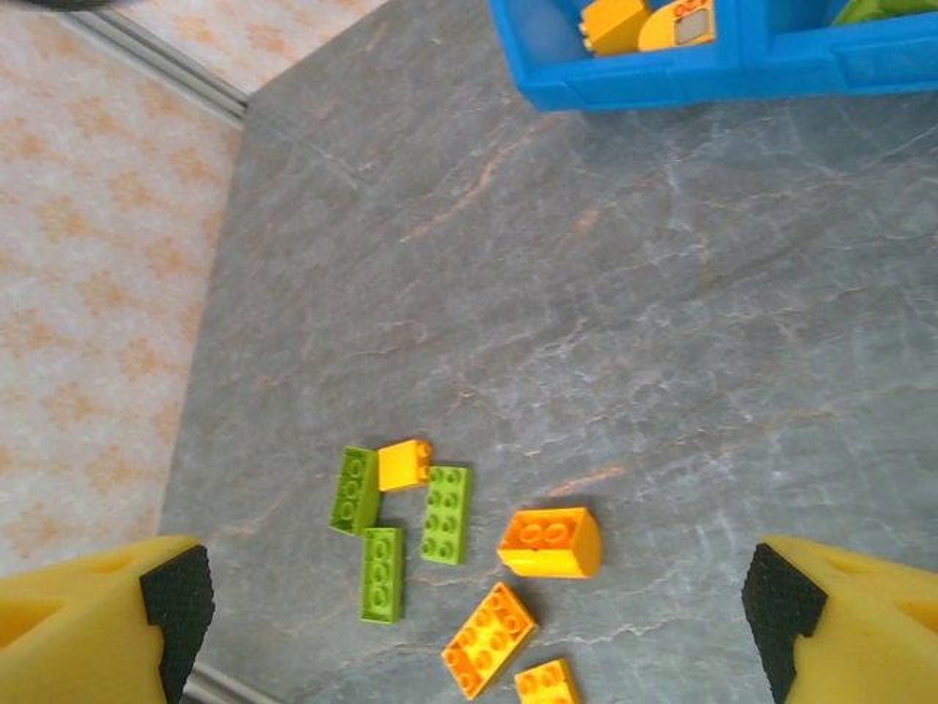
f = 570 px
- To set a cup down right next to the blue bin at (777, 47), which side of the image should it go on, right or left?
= right
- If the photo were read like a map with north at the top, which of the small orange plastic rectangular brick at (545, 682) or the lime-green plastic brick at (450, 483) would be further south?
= the small orange plastic rectangular brick
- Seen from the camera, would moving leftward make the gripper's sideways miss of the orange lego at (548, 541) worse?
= yes
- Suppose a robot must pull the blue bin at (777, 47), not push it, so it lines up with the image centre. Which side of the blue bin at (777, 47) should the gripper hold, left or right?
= left
